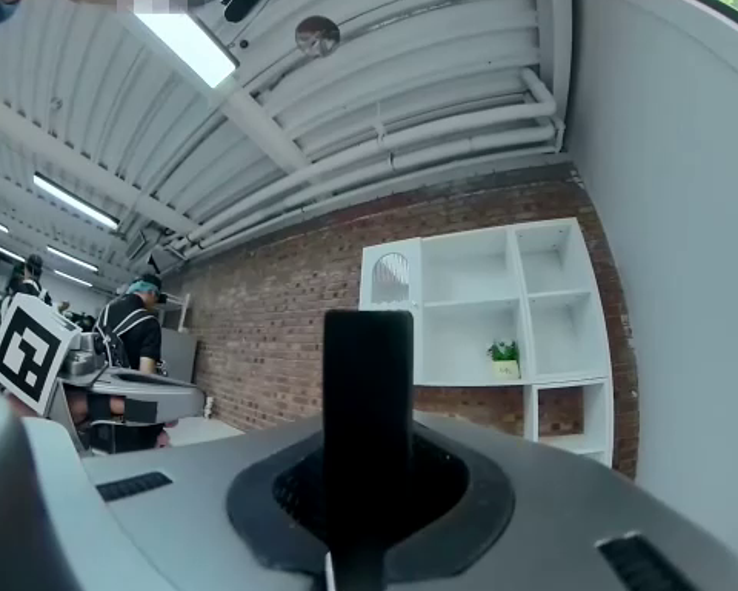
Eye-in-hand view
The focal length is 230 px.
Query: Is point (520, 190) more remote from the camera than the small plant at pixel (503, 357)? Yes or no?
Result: Yes
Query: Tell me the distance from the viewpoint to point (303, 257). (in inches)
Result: Around 73.1 inches
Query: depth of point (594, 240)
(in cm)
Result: Around 92.9 centimetres
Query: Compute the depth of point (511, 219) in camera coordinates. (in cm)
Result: Around 118.7 centimetres
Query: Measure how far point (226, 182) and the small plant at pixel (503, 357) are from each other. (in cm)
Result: Around 269.1 centimetres
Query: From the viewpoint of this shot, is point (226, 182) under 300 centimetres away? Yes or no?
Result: Yes
